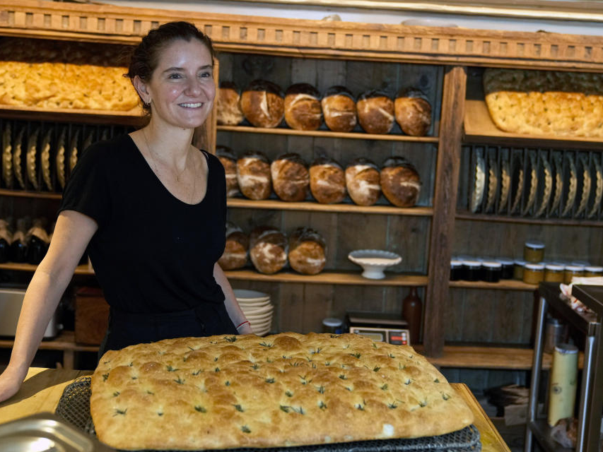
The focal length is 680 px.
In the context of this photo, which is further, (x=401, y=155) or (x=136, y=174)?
(x=401, y=155)

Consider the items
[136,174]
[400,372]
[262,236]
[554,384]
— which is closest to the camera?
[400,372]

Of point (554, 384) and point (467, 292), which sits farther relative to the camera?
point (467, 292)

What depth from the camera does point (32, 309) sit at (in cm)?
145

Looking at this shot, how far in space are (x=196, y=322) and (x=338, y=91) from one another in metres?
1.92

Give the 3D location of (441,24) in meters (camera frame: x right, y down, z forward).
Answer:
(0.66, -0.95, 3.19)

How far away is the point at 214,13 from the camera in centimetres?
304

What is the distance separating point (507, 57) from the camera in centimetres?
311

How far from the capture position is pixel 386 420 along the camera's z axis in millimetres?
1138

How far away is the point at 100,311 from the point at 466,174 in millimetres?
2038

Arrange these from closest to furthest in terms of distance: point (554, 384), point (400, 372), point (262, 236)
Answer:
point (400, 372), point (554, 384), point (262, 236)

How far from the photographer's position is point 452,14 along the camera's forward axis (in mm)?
3511

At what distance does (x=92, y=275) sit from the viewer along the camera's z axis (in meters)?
3.54

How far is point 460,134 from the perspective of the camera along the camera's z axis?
3239 mm

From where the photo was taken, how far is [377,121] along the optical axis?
3351 mm

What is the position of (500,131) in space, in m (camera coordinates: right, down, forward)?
(0.97, -0.46, 3.30)

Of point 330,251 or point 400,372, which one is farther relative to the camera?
point 330,251

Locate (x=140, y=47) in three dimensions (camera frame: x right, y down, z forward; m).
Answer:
(-0.43, -0.47, 1.80)

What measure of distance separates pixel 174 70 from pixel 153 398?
3.02 ft

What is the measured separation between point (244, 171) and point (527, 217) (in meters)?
1.45

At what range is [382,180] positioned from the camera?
11.2 ft

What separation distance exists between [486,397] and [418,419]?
280cm

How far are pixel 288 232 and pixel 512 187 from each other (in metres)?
1.20
